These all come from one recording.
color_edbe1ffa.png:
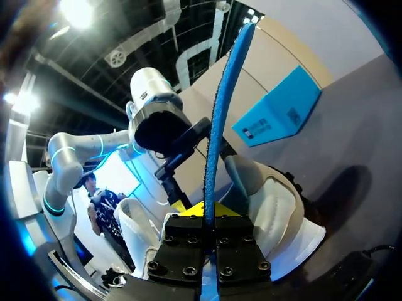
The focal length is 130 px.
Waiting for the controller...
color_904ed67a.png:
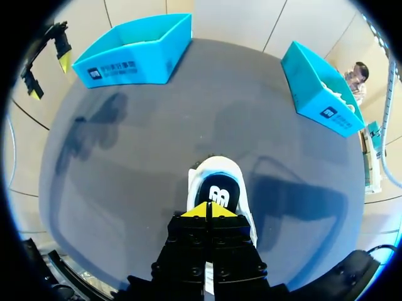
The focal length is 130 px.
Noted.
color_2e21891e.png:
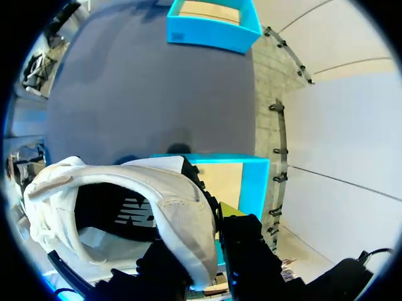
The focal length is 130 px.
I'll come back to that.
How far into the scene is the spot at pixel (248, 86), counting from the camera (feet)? 1.4
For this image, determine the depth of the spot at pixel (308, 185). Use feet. 3.4
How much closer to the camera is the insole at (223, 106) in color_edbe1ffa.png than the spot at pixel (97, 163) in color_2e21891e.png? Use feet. 0.8
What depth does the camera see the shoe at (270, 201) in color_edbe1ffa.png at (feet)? 0.3
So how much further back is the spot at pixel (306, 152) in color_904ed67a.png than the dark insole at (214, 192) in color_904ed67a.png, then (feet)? 0.4
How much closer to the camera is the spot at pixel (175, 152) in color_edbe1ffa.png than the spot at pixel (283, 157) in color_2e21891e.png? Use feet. 4.1
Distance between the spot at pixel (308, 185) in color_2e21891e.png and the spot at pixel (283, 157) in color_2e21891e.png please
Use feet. 1.7
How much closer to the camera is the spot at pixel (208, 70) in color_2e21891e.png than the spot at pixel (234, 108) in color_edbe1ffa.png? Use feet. 5.0
